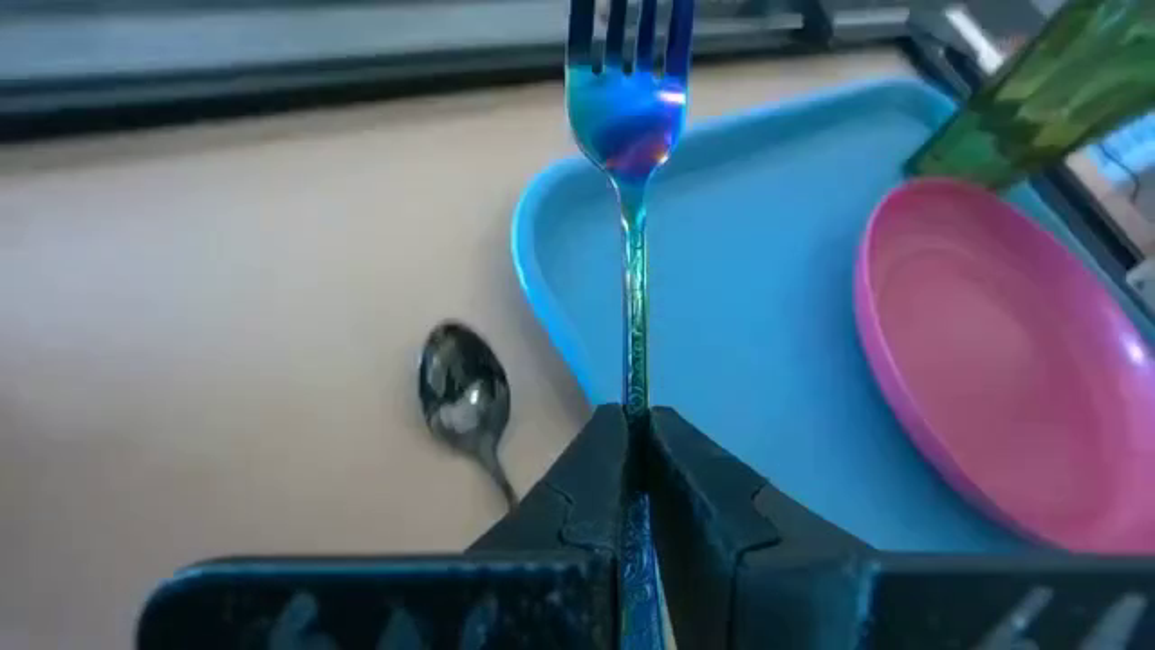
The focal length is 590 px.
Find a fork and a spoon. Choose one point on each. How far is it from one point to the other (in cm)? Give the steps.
Fork: at (623, 91), depth ≈ 11.4 cm
Spoon: at (462, 387), depth ≈ 26.7 cm
Gap in the image plane ≈ 9.6 cm
Depth gap = 26.7 - 11.4 = 15.3 cm
Straight-line distance = sqrt(gap in the image plane^2 + depth gap^2) = sqrt(9.6^2 + 15.3^2) = 18.1 cm
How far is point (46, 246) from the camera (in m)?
0.260
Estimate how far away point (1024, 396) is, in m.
0.385
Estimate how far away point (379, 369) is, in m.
0.284
